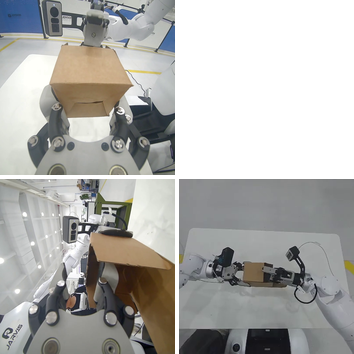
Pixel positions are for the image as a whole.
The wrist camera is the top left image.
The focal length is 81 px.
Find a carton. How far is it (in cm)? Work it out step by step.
Location: (89, 70)
Endpoints: (49, 81), (129, 80)
Apparent size = sqrt((129 - 49)^2 + (81 - 80)^2) = 80 px
Actual size ≈ 7.5 cm
Distance from the camera = focal length * actual size / apparent size = 81 * 7.5 / 80 = 7.6 cm
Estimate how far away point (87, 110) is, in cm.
11.4
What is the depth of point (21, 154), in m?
0.209
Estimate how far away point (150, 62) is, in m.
2.362
